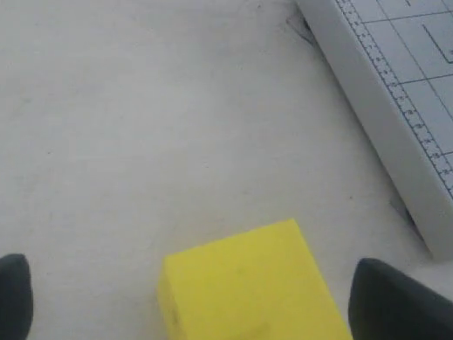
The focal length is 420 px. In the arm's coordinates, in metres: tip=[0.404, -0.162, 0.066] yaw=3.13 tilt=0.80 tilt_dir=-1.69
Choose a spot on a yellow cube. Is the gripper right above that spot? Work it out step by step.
Yellow cube: pixel (257, 328)
Where the gripper would land: (178, 313)
Gap right in the picture ~ 0.030 m
Gap up in the picture ~ -0.005 m
Picture right, in the arm's axes = (cos(yaw), sin(yaw)) = (cos(3.13), sin(3.13)) = (-1.000, 0.012)
Picture up, in the arm's axes = (-sin(yaw), cos(yaw)) = (-0.012, -1.000)
Move = gap right * picture right + gap up * picture up = 0.030 * (-1.000, 0.012) + (-0.005) * (-0.012, -1.000) = (-0.030, 0.005) m
Goal = tip + move = (0.404, -0.162) + (-0.030, 0.005) = (0.374, -0.157) m
Distance to move = sqrt((-0.030)**2 + 0.005**2) = 0.030 m
Lined up (within 0.02 m)? 0.030 >= 0.02, so no
